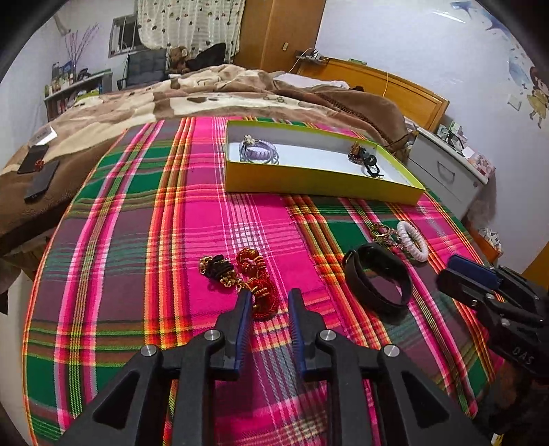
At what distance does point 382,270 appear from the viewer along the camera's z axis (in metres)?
0.166

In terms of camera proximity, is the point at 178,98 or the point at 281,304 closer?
the point at 281,304

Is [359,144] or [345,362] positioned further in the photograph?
[359,144]

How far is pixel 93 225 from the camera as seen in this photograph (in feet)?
0.472

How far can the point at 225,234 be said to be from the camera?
0.547 feet

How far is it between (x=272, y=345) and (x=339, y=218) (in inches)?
5.67

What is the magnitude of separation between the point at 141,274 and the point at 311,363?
0.124 metres

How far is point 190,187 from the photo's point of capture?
20.1 cm

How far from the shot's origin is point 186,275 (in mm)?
135

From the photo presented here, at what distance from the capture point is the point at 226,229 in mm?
171

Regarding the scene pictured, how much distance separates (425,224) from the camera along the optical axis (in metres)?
0.242

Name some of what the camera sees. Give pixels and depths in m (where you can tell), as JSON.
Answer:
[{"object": "black wristband", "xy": [377, 280], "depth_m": 0.162}, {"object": "brown blanket", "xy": [171, 100], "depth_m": 0.614}, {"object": "plaid cloth", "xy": [137, 240], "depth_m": 0.145}, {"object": "yellow-green tray", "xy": [318, 187], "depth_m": 0.217}, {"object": "white coil hair tie", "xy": [413, 240]}]

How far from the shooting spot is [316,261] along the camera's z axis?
16.4 centimetres

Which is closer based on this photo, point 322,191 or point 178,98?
point 322,191

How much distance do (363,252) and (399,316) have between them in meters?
0.062

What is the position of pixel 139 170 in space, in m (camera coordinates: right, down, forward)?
(-0.161, -0.085, 0.210)

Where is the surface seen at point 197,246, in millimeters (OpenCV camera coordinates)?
(-57, 5, 153)

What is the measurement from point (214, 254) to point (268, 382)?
9.6 centimetres
